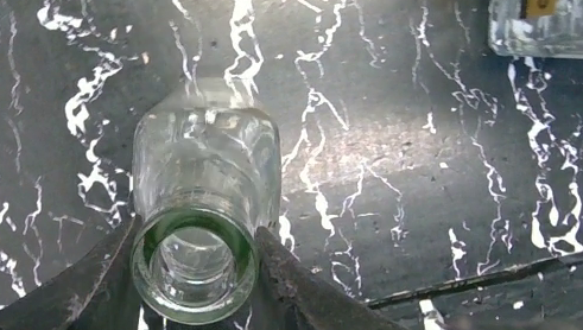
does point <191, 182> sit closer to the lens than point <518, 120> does Yes.
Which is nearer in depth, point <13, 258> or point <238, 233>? Point <238, 233>.
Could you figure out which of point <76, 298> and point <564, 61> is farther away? Point <564, 61>.
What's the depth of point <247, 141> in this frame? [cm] 15.2 centimetres.
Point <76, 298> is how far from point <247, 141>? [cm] 8.0 centimetres.
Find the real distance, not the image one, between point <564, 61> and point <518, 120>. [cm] 5.3 centimetres.
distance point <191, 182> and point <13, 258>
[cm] 31.8 centimetres.
